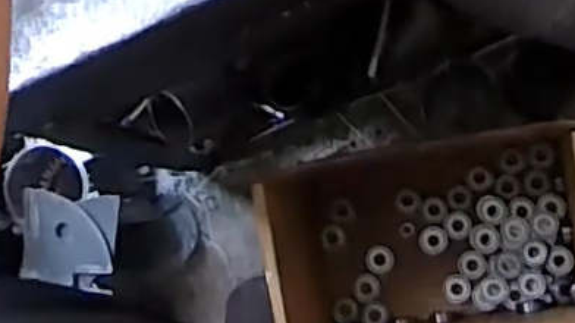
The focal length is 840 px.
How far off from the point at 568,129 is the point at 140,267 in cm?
53.6

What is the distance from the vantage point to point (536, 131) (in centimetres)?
75.1

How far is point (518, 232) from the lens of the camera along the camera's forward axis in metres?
0.896

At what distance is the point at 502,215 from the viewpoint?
90.5 cm

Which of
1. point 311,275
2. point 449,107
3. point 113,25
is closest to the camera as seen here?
point 113,25

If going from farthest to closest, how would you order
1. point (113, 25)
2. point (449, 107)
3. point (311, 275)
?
point (449, 107)
point (311, 275)
point (113, 25)

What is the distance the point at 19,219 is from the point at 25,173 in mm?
55

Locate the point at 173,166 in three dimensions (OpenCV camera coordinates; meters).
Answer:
(-0.130, 0.006, 0.998)

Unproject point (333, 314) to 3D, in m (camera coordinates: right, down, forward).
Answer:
(0.052, 0.172, 0.940)

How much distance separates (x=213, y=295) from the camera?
3.342 feet

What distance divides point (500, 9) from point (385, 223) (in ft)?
2.116

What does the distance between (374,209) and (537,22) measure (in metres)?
0.647

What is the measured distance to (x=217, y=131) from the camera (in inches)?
39.46

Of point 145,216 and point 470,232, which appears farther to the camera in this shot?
point 145,216

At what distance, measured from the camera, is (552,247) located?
0.878 metres

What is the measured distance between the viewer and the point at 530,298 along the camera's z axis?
886 mm

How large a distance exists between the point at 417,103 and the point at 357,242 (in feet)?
0.565

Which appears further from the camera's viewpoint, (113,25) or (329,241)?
(329,241)

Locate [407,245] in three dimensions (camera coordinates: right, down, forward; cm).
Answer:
(13.4, 9.5, 93.6)

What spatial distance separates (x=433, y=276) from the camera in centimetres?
92.8

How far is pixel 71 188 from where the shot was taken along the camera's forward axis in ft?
3.165

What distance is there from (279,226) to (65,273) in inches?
9.77

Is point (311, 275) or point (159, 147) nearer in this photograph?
point (311, 275)
